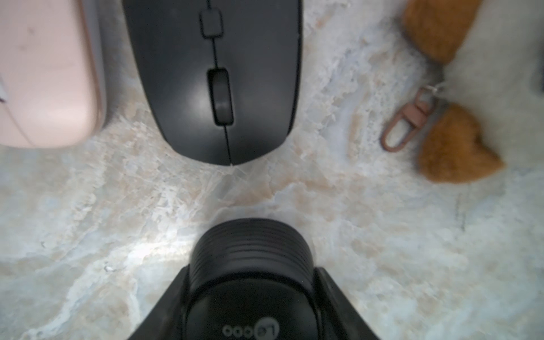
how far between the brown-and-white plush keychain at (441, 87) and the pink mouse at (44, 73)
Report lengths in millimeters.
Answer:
155 millimeters
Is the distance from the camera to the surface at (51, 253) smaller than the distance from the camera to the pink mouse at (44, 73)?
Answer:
No
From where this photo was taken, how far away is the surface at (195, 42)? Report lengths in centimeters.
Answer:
6.0 centimeters
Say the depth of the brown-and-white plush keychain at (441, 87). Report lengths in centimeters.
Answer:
8.3 centimeters
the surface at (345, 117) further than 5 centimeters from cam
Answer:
Yes
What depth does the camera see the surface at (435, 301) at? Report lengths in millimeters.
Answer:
107 millimeters
